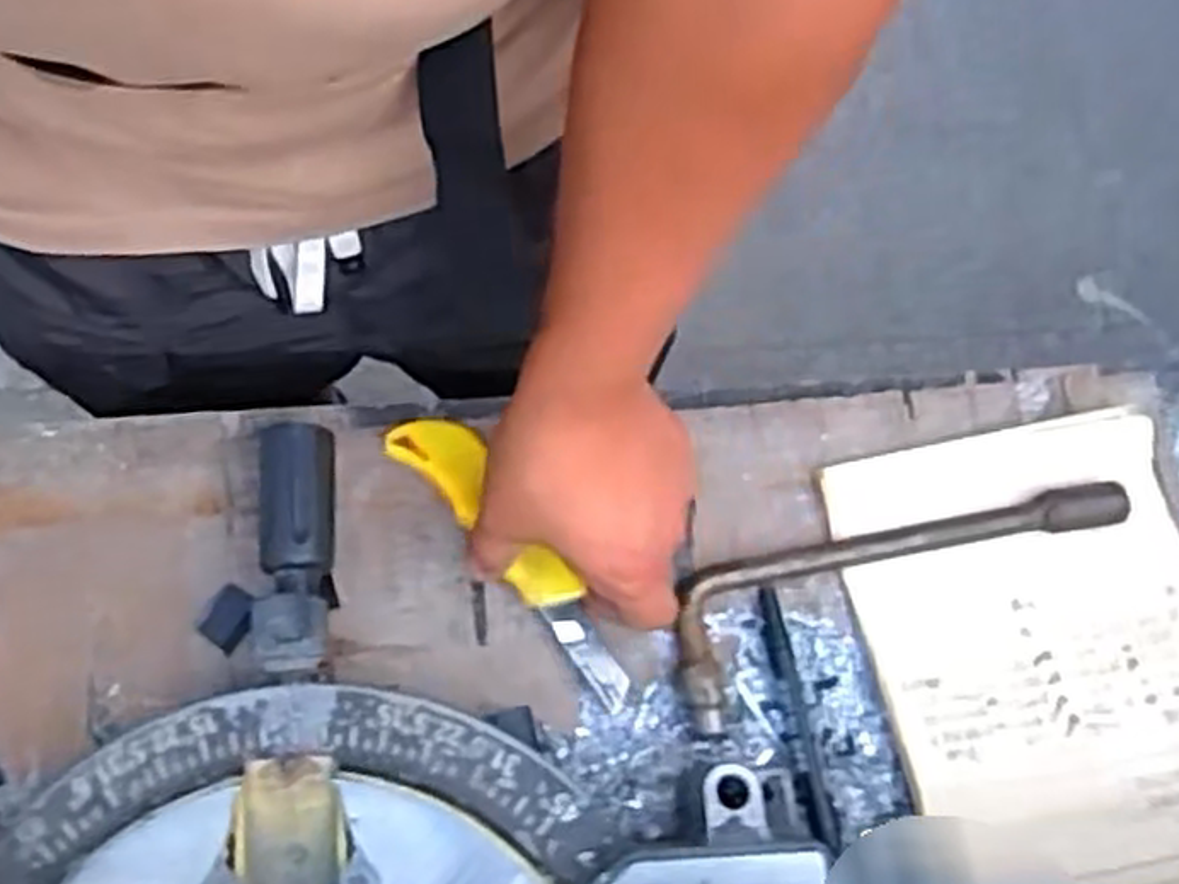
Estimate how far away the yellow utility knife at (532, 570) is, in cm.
62.5
